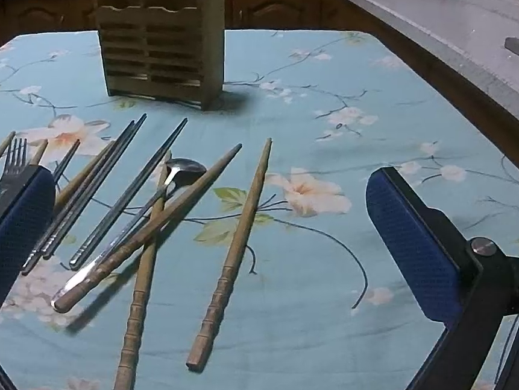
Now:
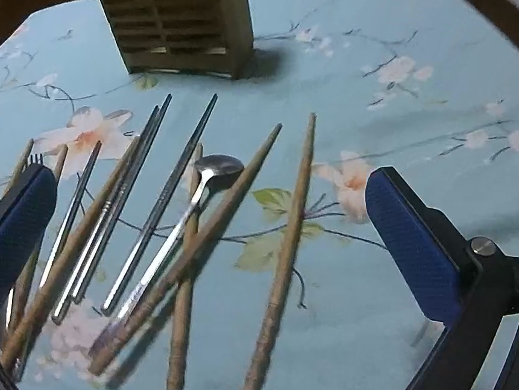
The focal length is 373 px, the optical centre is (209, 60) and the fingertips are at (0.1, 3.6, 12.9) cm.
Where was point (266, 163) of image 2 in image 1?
[226, 170]
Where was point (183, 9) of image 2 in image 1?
[169, 43]
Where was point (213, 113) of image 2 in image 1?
[182, 131]
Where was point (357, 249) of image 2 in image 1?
[302, 235]
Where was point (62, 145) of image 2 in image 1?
[42, 140]
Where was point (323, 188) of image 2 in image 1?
[274, 190]
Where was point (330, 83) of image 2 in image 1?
[286, 120]
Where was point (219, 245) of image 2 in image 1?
[181, 224]
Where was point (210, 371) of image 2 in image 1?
[168, 319]
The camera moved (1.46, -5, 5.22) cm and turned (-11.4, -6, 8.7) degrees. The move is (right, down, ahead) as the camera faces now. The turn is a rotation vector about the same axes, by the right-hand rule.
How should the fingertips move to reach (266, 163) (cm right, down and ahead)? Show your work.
Match in image 1: (226, 170)
Lens distortion: small
Without the rotation = (226, 170) rotated by (11.4, 6, -8.7) degrees = (275, 87)
Disparity in y = 87 - 163 = -76 px
Pixels from centre = 87 - 60 = 27 px
Depth = (focal length × move down - pixels from centre × move ahead) / disparity = (373 × (-5) - 27 × 5.22) / (-76) = (-1865 - 140.94) / (-76) = -2005.94 / (-76) = 26.4 cm
Right of the camera ≈ 4.1 cm
Down from the camera ≈ 7.6 cm
Offset = (right, down, depth) - fingertips = (4.1, 7.6, 26.4) - (0.1, 3.6, 12.9) = (4.0, 4.0, 13.5) cm
Would closing now pinch that exact spot? no
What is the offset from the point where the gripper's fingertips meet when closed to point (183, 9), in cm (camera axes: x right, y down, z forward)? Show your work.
Match in image 1: (169, 43)
Lens distortion: small
Without the rotation = (169, 43) rotated by (11.4, 6, -8.7) degrees = (200, -29)
Disparity in y = -29 - 9 = -38 px
Pixels from centre = -29 - 60 = -89 px
Depth = (focal length × move down - pixels from centre × move ahead) / disparity = (373 × (-5) - (-89) × 5.22) / (-38) = (-1865 - (-464.58)) / (-38) = -1400.42 / (-38) = 36.9 cm
Right of the camera = (x - centre x) × depth / focal length = (183 - 209) × 36.9 / 373 = -2.6 cm
Down from the camera = (y - centre y) × depth / focal length = (9 - 60) × 36.9 / 373 = -5.0 cm
Offset = (right, down, depth) - fingertips = (-2.6, -5.0, 36.9) - (0.1, 3.6, 12.9) = (-2.7, -8.6, 24.0) cm
Would closing now pinch that exact spot? no
